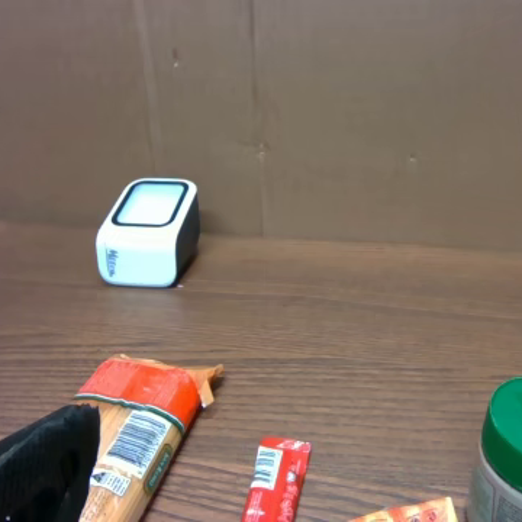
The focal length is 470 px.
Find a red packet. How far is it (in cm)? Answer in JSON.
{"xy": [282, 458], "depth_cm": 30.0}
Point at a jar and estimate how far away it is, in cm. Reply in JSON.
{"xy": [511, 498], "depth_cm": 22.4}
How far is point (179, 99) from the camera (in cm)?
58.8
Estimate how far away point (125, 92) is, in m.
0.59
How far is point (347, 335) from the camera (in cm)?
43.8
